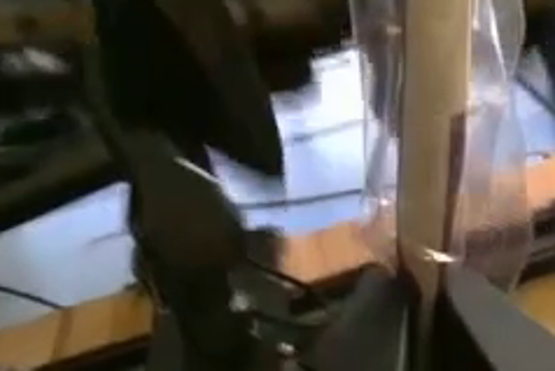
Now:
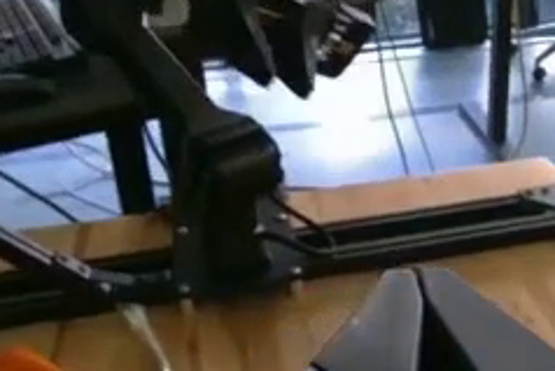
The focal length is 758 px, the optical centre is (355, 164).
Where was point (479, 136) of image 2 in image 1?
[541, 102]
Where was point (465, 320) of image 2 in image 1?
on the gripper
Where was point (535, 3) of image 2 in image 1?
out of view
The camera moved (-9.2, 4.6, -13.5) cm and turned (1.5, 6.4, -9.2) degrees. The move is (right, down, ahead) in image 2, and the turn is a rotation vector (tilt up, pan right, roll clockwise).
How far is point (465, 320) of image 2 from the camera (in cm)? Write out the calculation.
Match in image 1: it moves with the camera, so can't triangulate
Depth ≈ 8.5 cm
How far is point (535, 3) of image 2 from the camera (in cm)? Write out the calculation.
Match in image 1: out of view, so can't triangulate
Depth ≈ 379.1 cm
